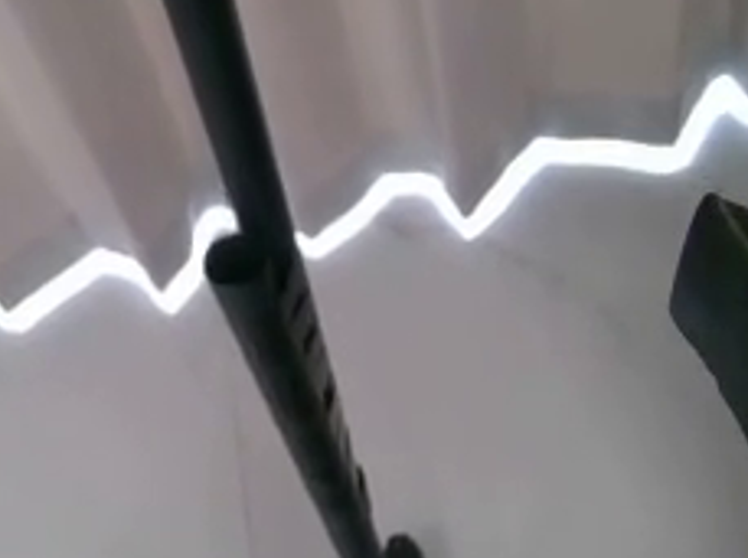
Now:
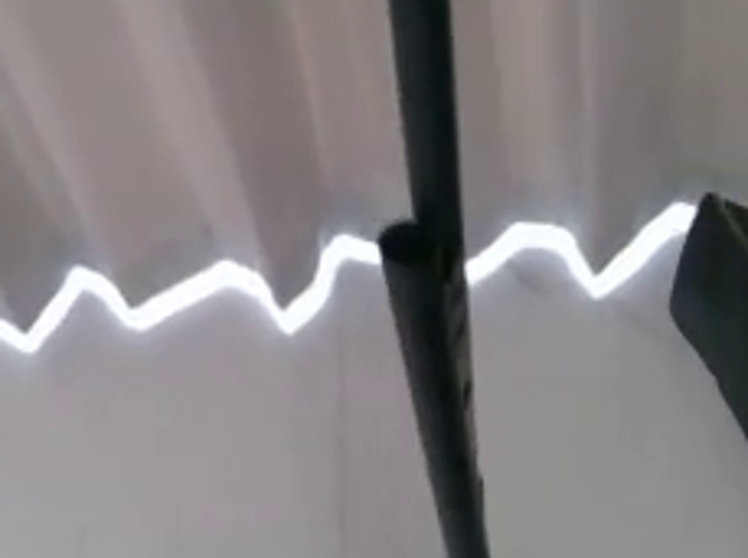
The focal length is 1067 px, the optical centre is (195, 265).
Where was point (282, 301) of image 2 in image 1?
[160, 283]
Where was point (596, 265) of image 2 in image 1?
[465, 207]
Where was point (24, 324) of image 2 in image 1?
out of view
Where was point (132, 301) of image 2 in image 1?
[7, 303]
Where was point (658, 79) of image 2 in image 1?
[503, 18]
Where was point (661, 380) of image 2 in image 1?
[543, 316]
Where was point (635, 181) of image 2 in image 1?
[494, 121]
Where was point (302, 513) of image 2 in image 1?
[206, 501]
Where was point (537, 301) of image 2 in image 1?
[410, 248]
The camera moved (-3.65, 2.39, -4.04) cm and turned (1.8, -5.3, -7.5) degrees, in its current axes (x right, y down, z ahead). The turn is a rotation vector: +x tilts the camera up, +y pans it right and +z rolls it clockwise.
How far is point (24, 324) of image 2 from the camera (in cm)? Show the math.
Same point in image 1: out of view, so can't triangulate
Depth by eye ≈ 143.2 cm
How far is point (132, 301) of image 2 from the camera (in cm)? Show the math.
Same point in image 1: (7, 303)
Lens distortion: small
With the camera's turn undone = (7, 303) rotated by (-1.8, 5.3, 7.5) degrees = (101, 318)
Shift in x = 101 - 132 = -31 px
Pixels from centre = 101 - 195 = -94 px
Depth = (focal length × move right - pixels from centre × move ahead) / shift = (1067 × (-3.65) - (-94) × (-4.04)) / (-31) = (-3894.55 - 379.76) / (-31) = -4274.31 / (-31) = 137.9 cm
